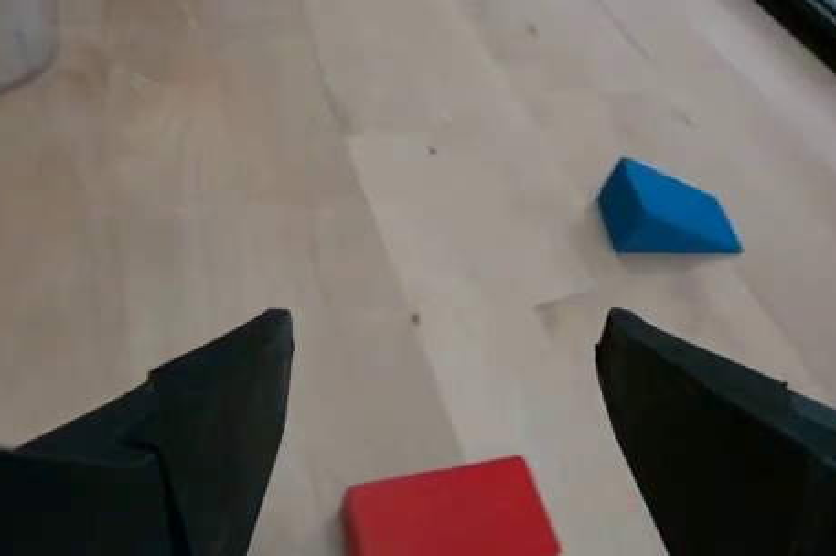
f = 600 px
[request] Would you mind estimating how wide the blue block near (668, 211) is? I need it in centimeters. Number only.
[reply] 3.3
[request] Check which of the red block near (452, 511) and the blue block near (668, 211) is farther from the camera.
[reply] blue block
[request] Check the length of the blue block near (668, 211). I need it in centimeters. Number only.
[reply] 5.3
